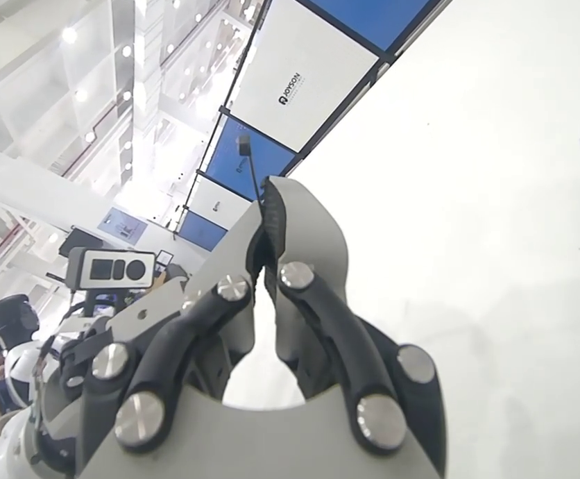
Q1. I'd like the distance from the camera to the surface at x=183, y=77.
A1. About 285.0 inches.

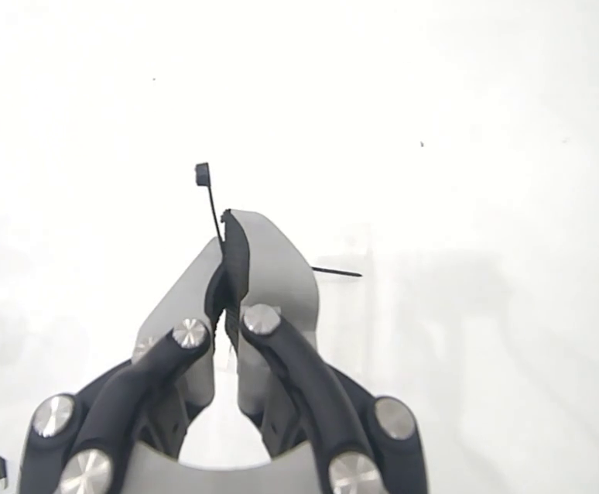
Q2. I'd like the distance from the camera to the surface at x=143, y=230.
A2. About 10.9 inches.

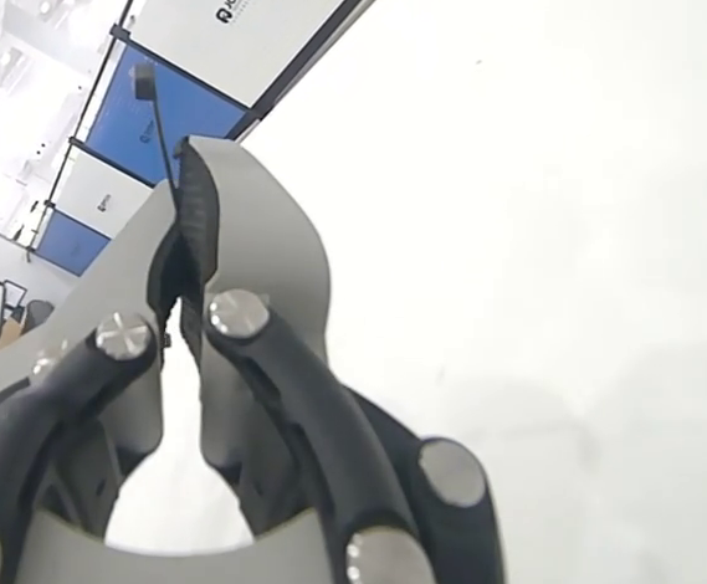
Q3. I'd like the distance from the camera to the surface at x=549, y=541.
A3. About 7.1 inches.

